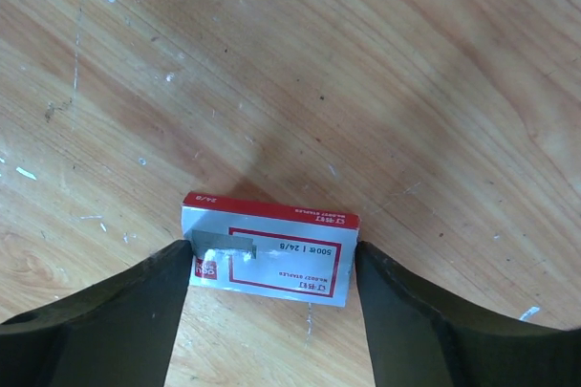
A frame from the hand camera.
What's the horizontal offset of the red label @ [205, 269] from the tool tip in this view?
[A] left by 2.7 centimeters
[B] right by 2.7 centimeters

A

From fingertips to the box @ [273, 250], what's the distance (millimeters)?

7 millimeters.

